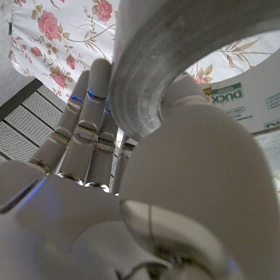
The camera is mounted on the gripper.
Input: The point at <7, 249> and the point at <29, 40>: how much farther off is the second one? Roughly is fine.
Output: 54 cm behind.
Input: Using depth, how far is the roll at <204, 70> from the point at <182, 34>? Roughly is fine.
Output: Approximately 49 cm.
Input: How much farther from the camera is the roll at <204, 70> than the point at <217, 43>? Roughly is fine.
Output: 44 cm, approximately.
